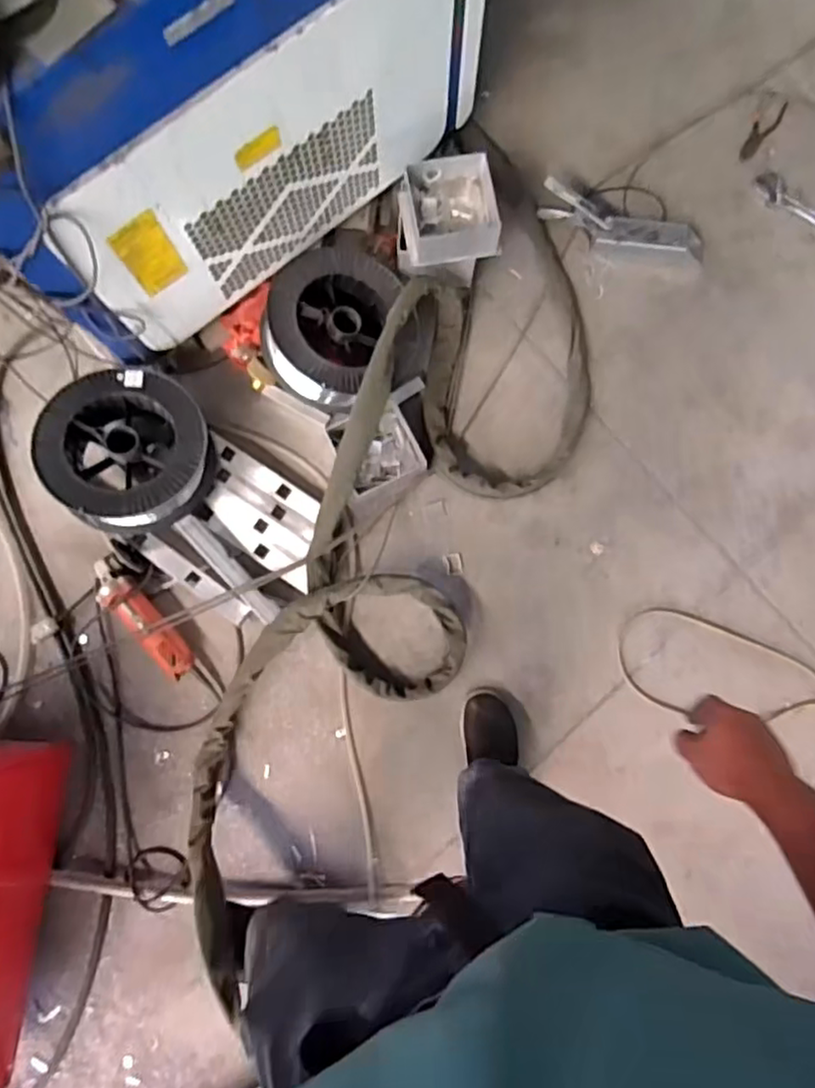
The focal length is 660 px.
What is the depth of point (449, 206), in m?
1.217
